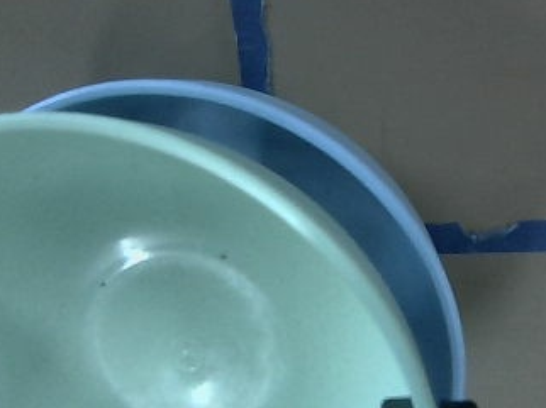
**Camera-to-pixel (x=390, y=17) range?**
20.9 cm

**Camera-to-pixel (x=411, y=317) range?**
21.1 cm

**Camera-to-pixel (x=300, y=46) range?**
21.8 cm

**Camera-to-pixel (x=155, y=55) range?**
23.0 cm

